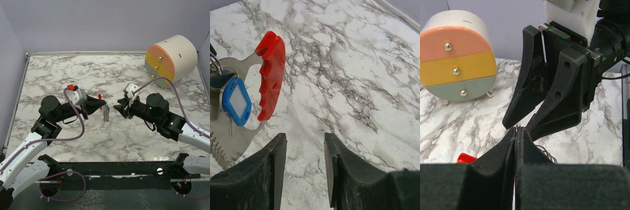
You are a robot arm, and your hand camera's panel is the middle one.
[request] Is the gripper currently to the right of the blue-headed key near column 236, row 101, so that it must move left?
[reply] yes
